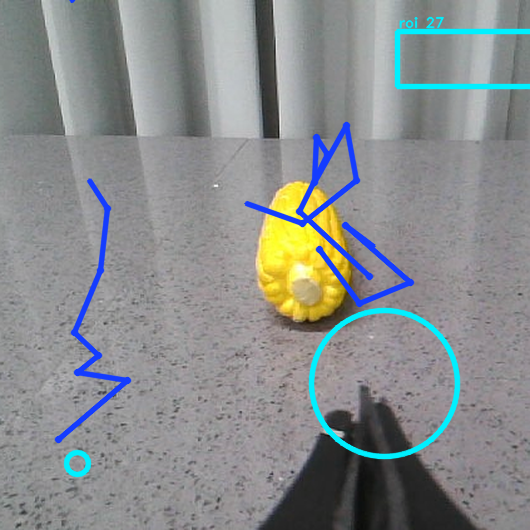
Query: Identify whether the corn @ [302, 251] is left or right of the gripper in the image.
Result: left
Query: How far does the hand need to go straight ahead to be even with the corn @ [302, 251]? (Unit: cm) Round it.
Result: 20
